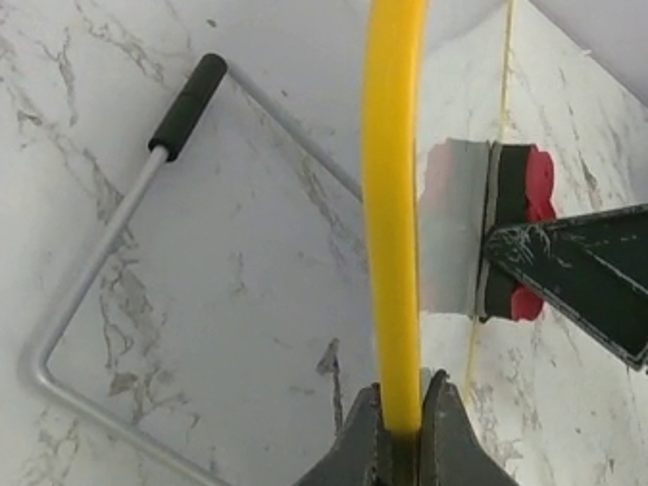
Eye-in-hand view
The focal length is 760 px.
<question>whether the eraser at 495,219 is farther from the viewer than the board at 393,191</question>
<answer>Yep</answer>
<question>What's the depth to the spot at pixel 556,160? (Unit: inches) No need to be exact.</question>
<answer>It's 20 inches away.</answer>
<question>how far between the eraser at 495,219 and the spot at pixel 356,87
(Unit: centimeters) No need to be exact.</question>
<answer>approx 11 centimeters</answer>
